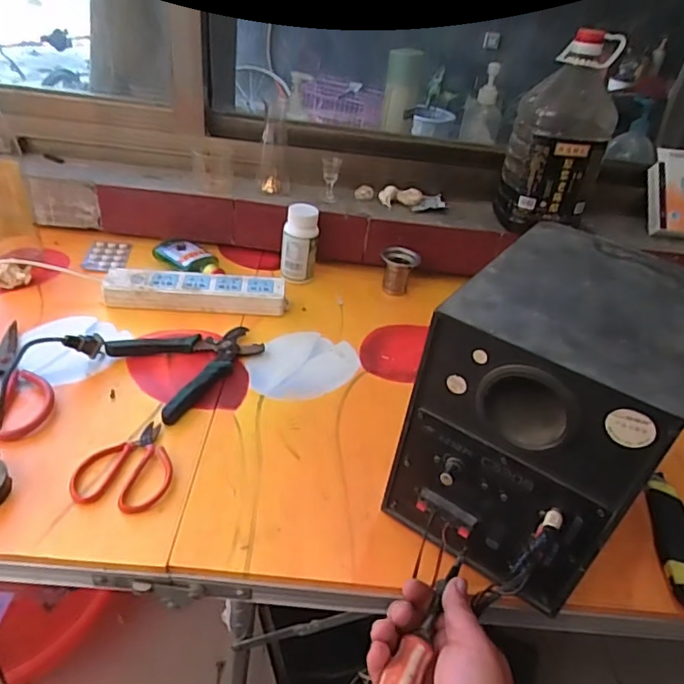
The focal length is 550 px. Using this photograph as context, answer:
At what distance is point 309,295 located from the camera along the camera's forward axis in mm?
794

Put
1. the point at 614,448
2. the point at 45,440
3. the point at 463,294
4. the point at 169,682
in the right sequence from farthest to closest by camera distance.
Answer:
the point at 169,682 > the point at 45,440 > the point at 463,294 > the point at 614,448

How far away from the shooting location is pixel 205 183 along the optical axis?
82.4cm

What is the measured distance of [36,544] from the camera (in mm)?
444

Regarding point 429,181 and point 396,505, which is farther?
point 429,181

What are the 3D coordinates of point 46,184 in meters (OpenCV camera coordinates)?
(-0.434, -0.232, 0.809)

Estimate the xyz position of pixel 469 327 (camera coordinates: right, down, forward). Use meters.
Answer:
(0.086, -0.010, 0.372)

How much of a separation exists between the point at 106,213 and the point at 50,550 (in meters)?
0.548

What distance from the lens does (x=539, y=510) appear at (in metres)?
0.402

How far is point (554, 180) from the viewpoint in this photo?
0.758 m

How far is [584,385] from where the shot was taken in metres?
0.337

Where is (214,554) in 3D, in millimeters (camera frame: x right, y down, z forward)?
(-105, 175, 453)

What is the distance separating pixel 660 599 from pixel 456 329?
1.013 feet

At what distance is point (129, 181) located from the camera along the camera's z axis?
826 millimetres

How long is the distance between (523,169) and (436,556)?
1.796 feet

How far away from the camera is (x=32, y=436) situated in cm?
52.9

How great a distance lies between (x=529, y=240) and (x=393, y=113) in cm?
51.3

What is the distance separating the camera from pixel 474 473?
16.61 inches

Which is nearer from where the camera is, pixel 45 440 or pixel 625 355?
pixel 625 355

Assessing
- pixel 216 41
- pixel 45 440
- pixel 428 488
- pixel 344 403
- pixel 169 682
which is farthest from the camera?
pixel 216 41

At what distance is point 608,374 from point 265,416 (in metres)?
0.353

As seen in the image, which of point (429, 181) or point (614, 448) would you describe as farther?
point (429, 181)

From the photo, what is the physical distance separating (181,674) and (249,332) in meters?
0.548
